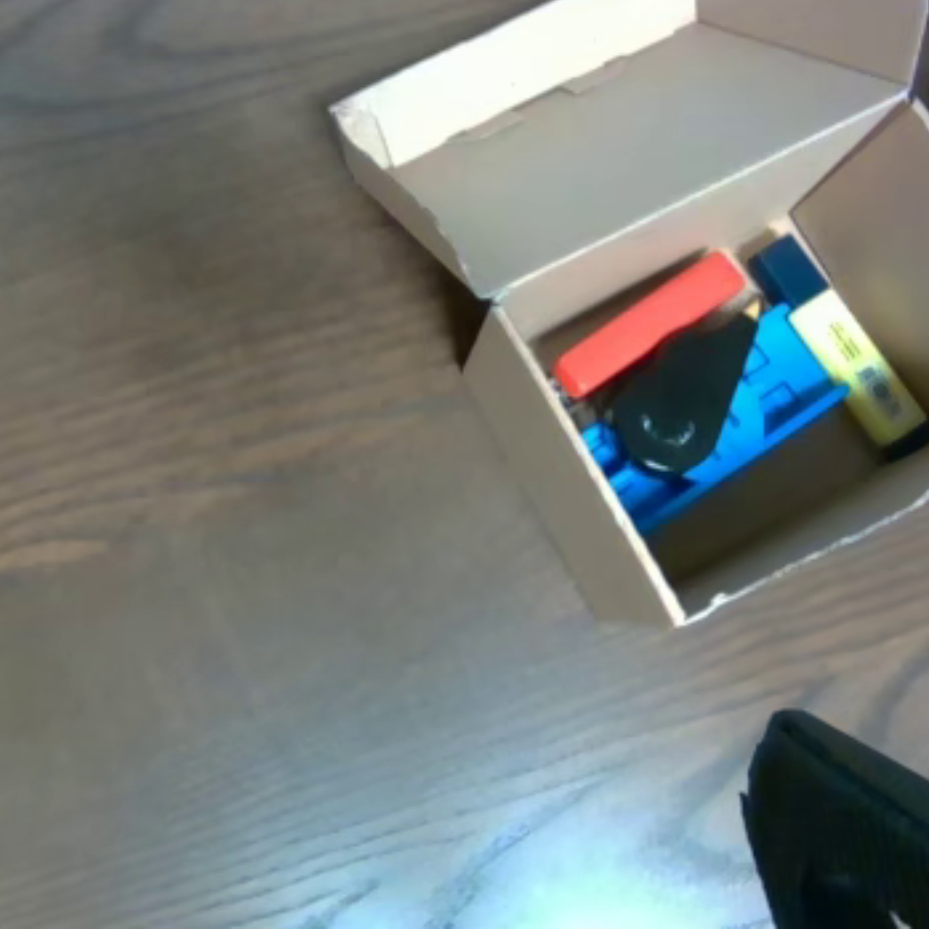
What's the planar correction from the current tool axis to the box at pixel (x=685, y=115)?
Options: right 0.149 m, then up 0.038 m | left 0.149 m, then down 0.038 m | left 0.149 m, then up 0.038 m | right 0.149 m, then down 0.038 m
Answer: right 0.149 m, then up 0.038 m
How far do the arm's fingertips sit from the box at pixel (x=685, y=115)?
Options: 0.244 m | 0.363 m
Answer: 0.363 m
